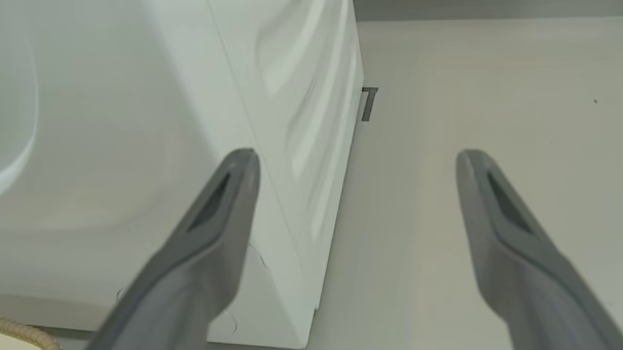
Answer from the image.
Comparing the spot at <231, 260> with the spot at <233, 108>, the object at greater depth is the spot at <233, 108>.
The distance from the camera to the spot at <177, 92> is 28.7 centimetres.
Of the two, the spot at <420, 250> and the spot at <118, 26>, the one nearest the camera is the spot at <118, 26>.
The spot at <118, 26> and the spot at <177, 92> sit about 4.7 centimetres from each other.
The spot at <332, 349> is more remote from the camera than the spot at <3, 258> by 7.7 centimetres.
